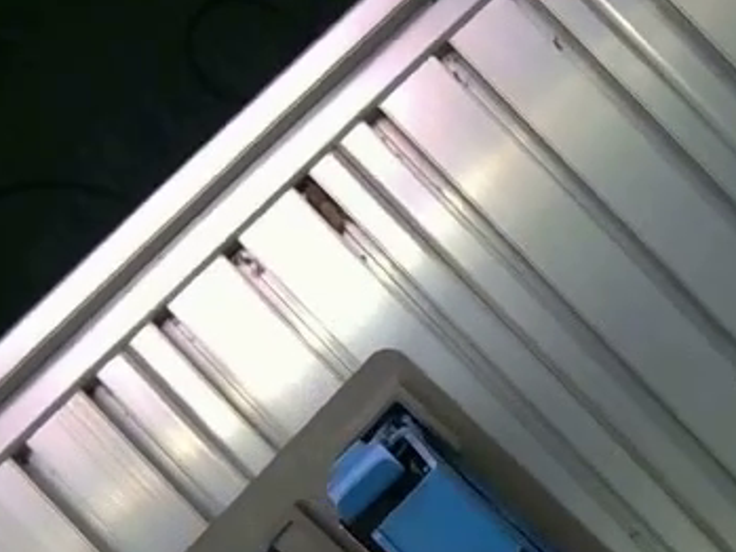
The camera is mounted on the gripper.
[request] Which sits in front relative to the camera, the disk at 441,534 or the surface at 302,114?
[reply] the disk at 441,534
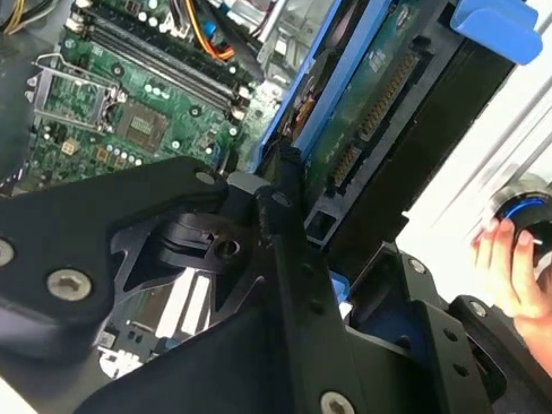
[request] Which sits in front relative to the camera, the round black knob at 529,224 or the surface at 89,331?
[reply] the surface at 89,331
